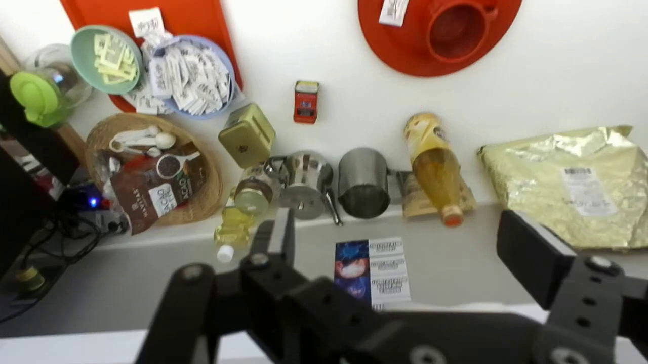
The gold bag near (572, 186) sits 68.9 centimetres from the camera.
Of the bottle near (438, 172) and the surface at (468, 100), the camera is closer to the bottle near (438, 172).
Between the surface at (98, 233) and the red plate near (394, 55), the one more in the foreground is the red plate near (394, 55).
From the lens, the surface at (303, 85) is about 70.1 centimetres away.
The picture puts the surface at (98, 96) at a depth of 75.9 centimetres.
